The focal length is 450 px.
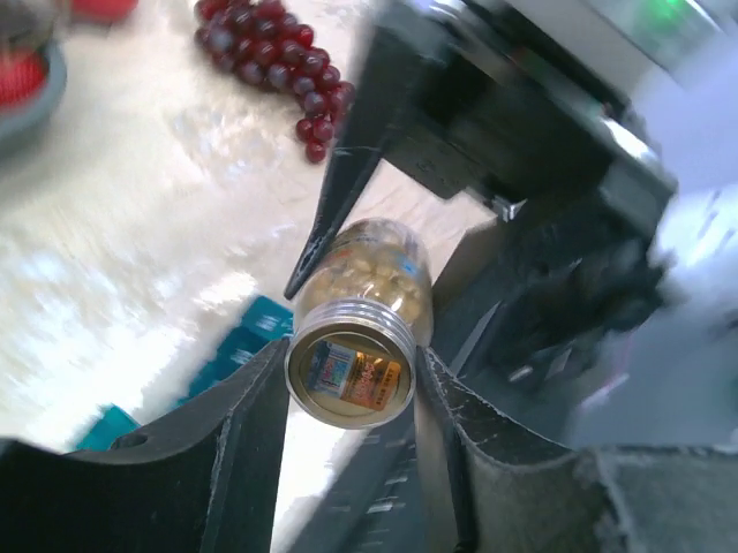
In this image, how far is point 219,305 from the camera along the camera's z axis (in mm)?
333

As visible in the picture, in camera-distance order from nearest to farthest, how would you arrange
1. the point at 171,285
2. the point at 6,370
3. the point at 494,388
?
the point at 6,370 < the point at 171,285 < the point at 494,388

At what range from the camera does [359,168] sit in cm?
15.3

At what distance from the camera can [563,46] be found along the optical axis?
0.393 ft

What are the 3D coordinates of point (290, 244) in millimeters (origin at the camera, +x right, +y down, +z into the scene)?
(-73, -30, 381)

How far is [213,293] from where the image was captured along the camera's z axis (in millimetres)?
335

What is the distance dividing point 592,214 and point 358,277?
0.074 m

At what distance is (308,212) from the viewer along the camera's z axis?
40.3 cm

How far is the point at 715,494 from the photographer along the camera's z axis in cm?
3.1

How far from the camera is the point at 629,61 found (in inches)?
4.62

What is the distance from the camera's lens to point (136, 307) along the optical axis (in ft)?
1.006

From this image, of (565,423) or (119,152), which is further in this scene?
(565,423)

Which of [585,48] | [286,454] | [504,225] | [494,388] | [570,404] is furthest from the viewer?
[570,404]

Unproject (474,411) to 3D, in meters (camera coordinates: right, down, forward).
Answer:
(0.019, 0.026, 0.089)

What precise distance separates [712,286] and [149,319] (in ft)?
1.350

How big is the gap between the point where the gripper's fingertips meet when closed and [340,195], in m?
0.056

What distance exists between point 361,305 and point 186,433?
0.069 m

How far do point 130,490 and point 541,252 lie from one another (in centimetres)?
13.9

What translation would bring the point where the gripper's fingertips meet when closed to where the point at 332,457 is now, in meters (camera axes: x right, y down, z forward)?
(-0.024, 0.106, 0.179)

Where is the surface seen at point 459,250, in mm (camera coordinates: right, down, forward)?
(37, -13, 201)

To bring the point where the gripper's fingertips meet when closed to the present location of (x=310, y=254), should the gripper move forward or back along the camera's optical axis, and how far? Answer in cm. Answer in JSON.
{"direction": "forward", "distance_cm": 2.7}

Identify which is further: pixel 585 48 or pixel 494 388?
pixel 494 388

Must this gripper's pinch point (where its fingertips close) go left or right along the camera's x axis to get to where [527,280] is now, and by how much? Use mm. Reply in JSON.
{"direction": "right", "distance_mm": 62}

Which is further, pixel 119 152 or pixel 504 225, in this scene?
pixel 119 152

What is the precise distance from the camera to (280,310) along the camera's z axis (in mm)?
323

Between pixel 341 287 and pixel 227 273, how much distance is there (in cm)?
22.5

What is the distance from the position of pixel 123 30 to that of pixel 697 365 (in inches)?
29.08
